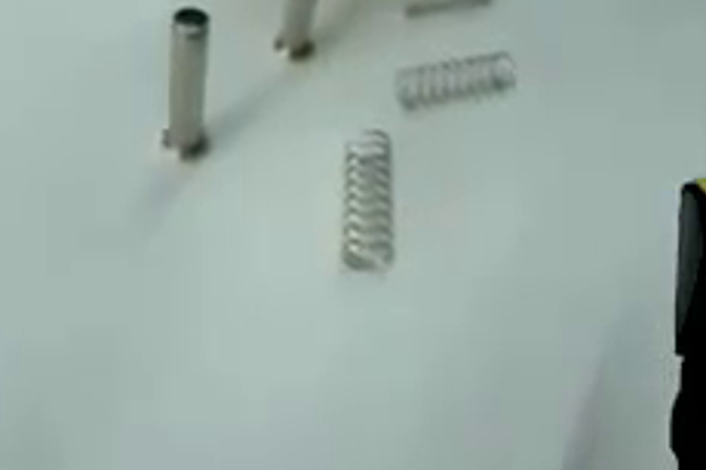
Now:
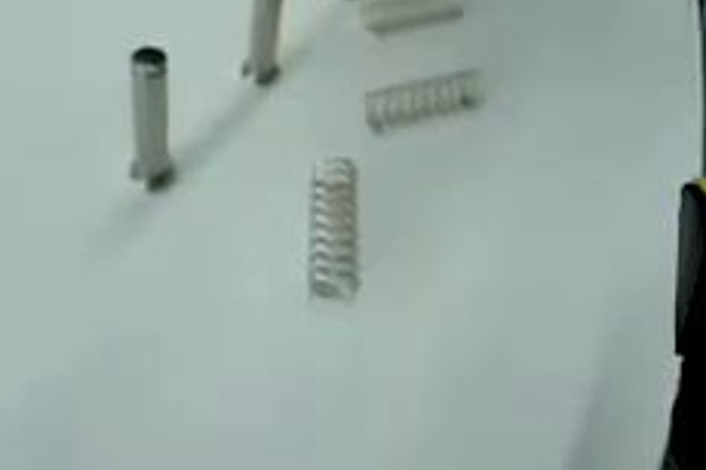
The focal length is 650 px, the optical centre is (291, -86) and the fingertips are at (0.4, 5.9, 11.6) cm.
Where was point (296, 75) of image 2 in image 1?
[329, 51]
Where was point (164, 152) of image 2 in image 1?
[199, 120]
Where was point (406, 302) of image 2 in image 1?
[434, 276]
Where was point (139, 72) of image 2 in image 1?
[180, 33]
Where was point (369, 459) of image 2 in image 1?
[398, 436]
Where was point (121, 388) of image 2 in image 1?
[144, 361]
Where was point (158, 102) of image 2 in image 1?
[196, 68]
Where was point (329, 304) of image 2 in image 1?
[360, 275]
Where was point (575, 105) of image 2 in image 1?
[602, 91]
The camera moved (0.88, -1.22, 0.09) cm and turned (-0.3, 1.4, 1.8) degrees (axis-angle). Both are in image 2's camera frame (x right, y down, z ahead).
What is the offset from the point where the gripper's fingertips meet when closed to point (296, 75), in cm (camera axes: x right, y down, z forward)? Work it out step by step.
In image 1: (329, 51)
Lens distortion: small
With the camera's turn undone = (329, 51) rotated by (0.3, -1.4, -1.8) degrees = (317, 46)
Disparity in y = 46 - 75 = -29 px
Pixels from centre = 46 - (-86) = 132 px
Depth = (focal length × move down - pixels from centre × move ahead) / disparity = (650 × (-1.22) - 132 × 0.09) / (-29) = (-793 - 11.88) / (-29) = -804.88 / (-29) = 27.8 cm
Right of the camera = (x - centre x) × depth / focal length = (296 - 291) × 27.8 / 650 = 0.2 cm
Down from the camera = (y - centre y) × depth / focal length = (75 - (-86)) × 27.8 / 650 = 6.9 cm
Offset = (right, down, depth) - fingertips = (0.2, 6.9, 27.8) - (0.4, 5.9, 11.6) = (-0.2, 1.0, 16.2) cm
Is that point where the fingertips would close? no
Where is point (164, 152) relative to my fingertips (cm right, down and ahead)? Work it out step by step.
In image 1: (199, 120)
Lens distortion: too large to triangulate
Depth ≈ 21.1 cm
Right of the camera ≈ -4.4 cm
Down from the camera ≈ 8.2 cm
Offset = (right, down, depth) - fingertips = (-4.4, 8.2, 21.1) - (0.4, 5.9, 11.6) = (-4.8, 2.3, 9.5) cm
Is that point where the fingertips would close? no
